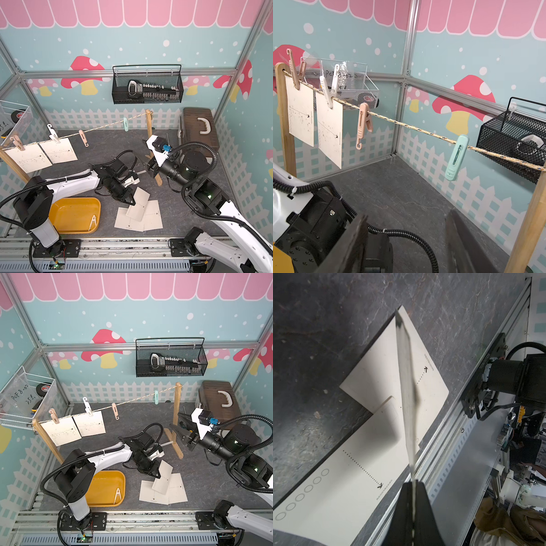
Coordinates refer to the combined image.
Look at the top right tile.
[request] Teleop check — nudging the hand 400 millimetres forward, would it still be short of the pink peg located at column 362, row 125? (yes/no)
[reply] No
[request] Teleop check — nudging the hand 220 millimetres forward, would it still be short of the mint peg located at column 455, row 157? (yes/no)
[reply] No
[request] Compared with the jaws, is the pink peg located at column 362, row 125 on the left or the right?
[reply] Should be left.
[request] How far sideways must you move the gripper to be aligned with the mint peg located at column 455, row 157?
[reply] About 6.5 centimetres to the right, I think.
